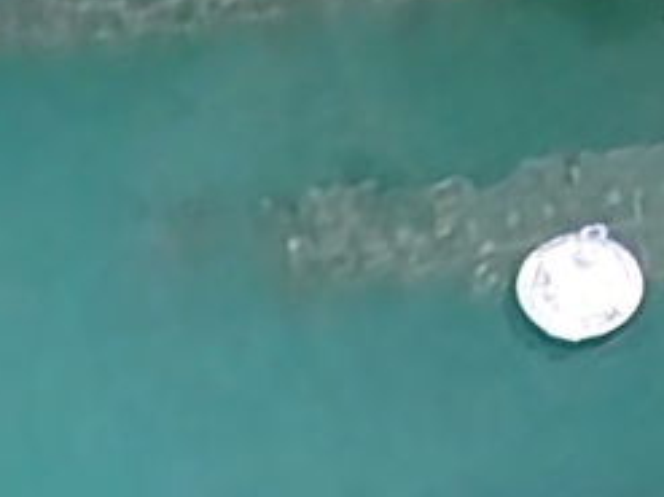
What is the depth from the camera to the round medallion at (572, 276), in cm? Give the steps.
Edges: (514, 283), (646, 283)
Physical span parallel to the image plane ≈ 3.2 cm
Span in pixels = 646 − 514 = 132 px
Focal length ≈ 1650 px
Distance from the camera = focal length × physical span / span in pixels = 1650 × 3.2 / 132 = 40.0 cm
